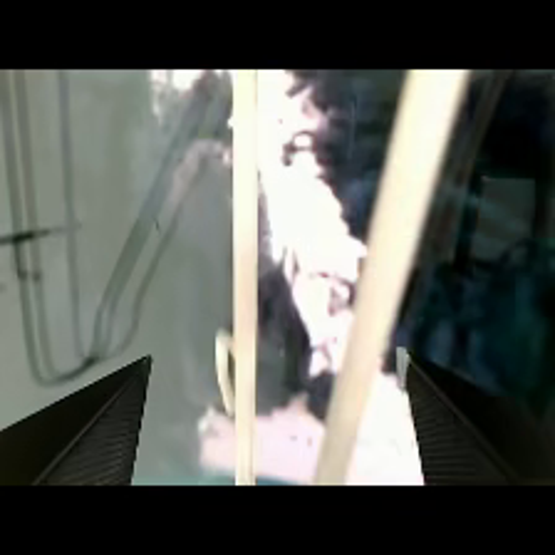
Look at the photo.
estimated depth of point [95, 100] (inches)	7.6
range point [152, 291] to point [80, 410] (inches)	4.4
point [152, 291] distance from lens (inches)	7.9
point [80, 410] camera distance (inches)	3.6
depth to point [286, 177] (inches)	6.9
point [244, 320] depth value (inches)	7.5
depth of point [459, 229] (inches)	6.3
